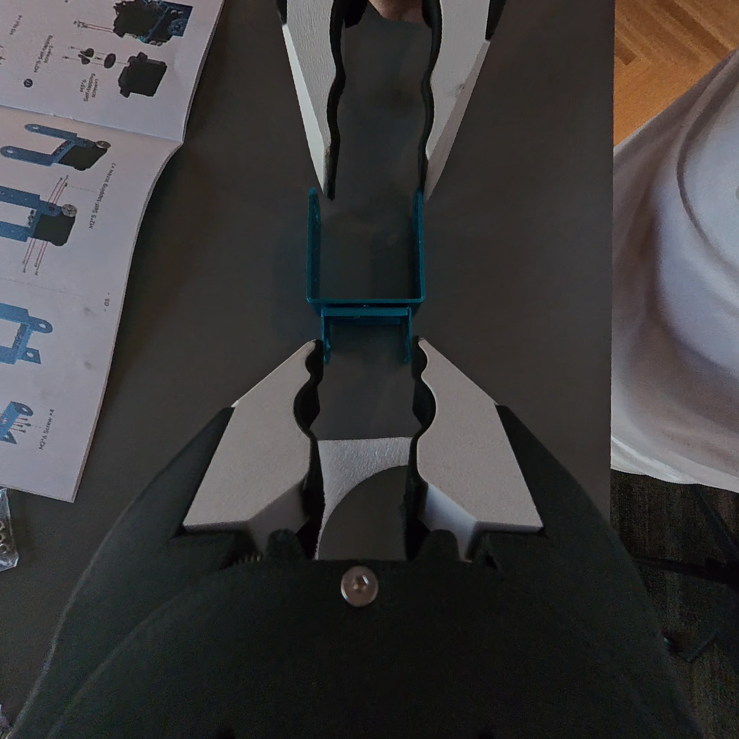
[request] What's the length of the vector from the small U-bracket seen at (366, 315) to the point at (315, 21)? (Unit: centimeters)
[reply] 11.8 centimeters.
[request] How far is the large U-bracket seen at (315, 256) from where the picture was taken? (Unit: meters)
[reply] 0.159 meters.
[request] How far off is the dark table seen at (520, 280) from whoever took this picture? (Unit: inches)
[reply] 6.8 inches.
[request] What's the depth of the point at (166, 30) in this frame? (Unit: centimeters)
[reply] 18.6 centimeters.
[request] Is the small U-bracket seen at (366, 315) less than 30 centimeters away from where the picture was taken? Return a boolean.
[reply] True
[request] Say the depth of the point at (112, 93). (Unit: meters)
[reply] 0.181 meters.
